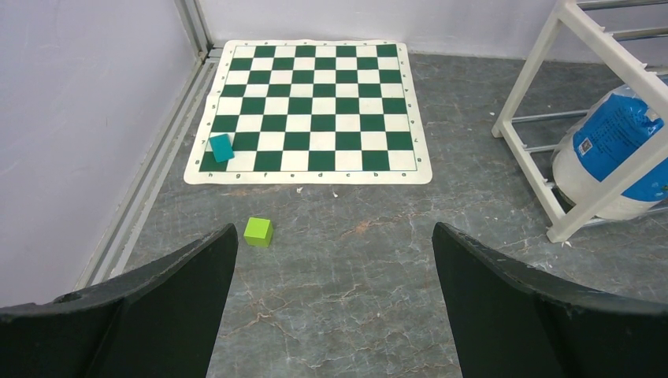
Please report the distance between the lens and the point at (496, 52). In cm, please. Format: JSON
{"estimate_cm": 61.7}
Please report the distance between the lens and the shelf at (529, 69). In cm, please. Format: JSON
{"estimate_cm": 41.0}
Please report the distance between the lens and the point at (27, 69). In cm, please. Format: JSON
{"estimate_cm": 33.7}
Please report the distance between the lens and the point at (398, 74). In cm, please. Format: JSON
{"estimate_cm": 58.1}
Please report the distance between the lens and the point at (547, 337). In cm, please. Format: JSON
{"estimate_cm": 7.0}
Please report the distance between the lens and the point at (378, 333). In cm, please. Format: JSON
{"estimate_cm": 34.5}
